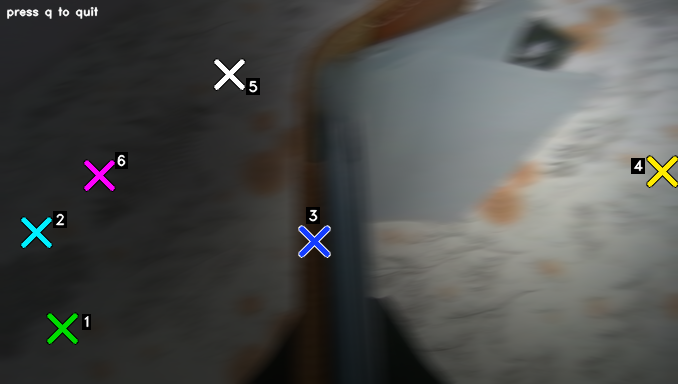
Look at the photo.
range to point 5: 36 centimetres.
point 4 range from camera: 32 centimetres.
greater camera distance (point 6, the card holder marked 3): Point 6.
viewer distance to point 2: 32 centimetres.
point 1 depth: 29 centimetres.
